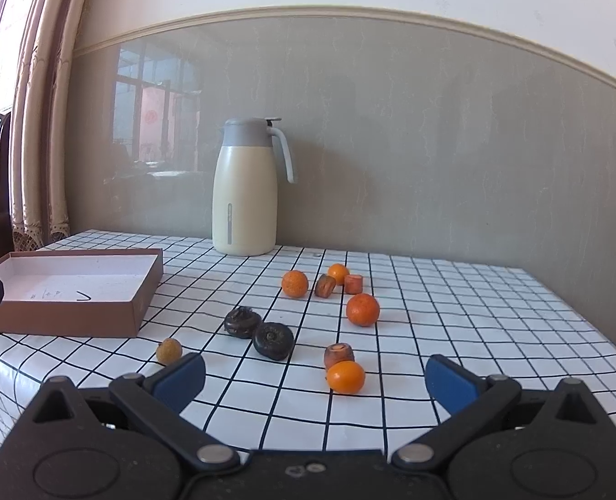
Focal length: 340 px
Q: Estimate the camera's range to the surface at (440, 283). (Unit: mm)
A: Around 597 mm
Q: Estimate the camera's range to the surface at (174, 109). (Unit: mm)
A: Around 760 mm
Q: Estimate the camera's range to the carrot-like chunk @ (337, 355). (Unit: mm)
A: Around 315 mm
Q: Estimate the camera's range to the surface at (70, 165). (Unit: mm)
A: Around 832 mm
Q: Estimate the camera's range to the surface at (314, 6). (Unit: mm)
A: Around 657 mm
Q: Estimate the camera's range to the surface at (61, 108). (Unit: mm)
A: Around 720 mm
